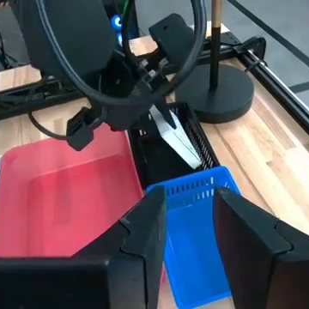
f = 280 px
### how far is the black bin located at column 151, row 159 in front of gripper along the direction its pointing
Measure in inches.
About 11.7 inches.

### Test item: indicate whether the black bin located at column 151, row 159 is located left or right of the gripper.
Left.

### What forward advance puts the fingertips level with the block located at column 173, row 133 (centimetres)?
About 24.8 centimetres.

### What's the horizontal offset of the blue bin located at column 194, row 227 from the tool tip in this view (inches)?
1.0 inches to the right.

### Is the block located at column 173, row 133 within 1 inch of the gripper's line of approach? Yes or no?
No.

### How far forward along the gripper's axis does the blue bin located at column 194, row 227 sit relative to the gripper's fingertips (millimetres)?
About 226 millimetres.

